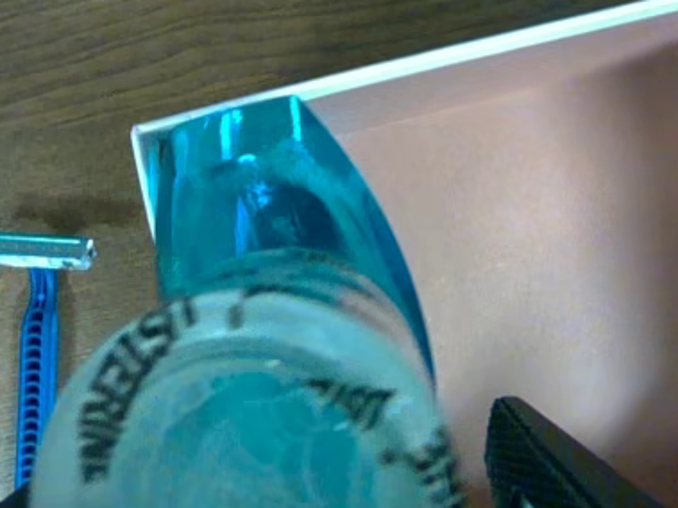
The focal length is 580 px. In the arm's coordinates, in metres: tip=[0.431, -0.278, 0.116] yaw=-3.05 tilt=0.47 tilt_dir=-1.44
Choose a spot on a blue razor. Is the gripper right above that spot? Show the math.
Blue razor: pixel (45, 253)
Where the gripper would land: (324, 430)
Gap right in the picture ~ -0.099 m
Gap up in the picture ~ 0.023 m
Picture right, in the arm's axes = (cos(yaw), sin(yaw)) = (cos(-3.05), sin(-3.05)) = (-0.996, -0.091)
Picture up, in the arm's axes = (-sin(yaw), cos(yaw)) = (0.091, -0.996)
Move = gap right * picture right + gap up * picture up = -0.099 * (-0.996, -0.091) + 0.023 * (0.091, -0.996) = (0.101, -0.014) m
Goal = tip + move = (0.431, -0.278) + (0.101, -0.014) = (0.532, -0.292) m
Length of the move = sqrt(0.101**2 + (-0.014)**2) = 0.102 m
Lined up (within 0.02 m)? 0.102 >= 0.02, so no
